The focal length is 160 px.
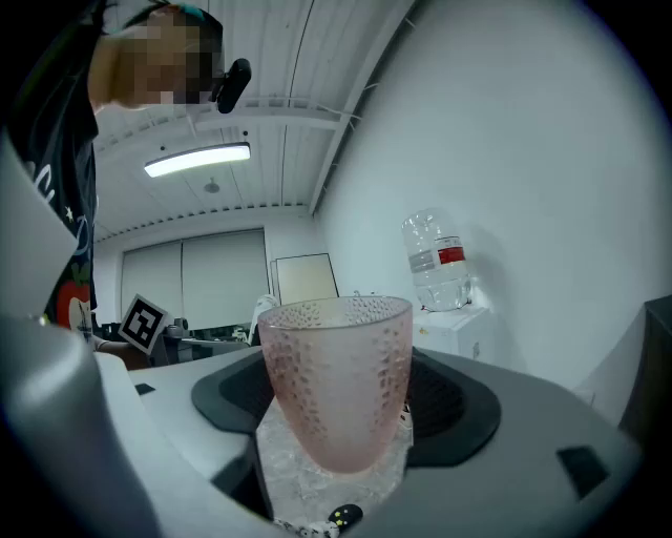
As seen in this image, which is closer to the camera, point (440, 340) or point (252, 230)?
point (440, 340)

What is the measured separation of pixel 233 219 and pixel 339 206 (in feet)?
7.125

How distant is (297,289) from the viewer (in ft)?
8.107

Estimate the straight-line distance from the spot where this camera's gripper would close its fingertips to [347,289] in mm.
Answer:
2089

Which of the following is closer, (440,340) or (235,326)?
(440,340)

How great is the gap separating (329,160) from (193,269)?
120.23 inches

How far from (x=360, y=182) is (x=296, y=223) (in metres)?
1.850

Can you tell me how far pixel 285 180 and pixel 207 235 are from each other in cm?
192.4

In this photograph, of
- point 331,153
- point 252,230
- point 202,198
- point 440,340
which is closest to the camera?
point 440,340

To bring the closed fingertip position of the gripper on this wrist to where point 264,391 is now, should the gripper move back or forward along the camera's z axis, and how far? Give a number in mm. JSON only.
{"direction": "back", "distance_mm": 42}

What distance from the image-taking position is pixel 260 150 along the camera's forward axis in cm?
172.0

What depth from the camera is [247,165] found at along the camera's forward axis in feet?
6.202

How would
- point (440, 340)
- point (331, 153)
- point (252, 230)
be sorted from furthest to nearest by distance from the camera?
point (252, 230) > point (331, 153) > point (440, 340)

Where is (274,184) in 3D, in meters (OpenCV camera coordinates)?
(-1.081, -1.451, 2.430)

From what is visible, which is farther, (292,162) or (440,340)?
(292,162)

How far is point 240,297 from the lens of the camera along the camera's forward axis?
100.19 inches

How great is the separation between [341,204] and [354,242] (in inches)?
23.22

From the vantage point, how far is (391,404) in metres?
0.057

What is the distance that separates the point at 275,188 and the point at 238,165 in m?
0.775

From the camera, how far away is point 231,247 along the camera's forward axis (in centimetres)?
273.0

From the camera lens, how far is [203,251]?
2.539 metres

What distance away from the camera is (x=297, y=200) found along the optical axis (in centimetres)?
301.8

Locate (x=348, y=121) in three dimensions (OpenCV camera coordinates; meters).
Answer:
(0.115, -1.637, 1.384)

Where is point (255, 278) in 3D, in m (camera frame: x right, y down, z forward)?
(-1.500, 0.182, 2.714)

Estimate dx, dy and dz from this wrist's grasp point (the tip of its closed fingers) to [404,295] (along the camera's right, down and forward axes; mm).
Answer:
(547, 162, 1107)

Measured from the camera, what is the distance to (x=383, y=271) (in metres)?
1.435

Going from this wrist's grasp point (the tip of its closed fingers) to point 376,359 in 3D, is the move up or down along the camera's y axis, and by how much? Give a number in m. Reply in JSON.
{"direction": "up", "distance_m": 0.020}
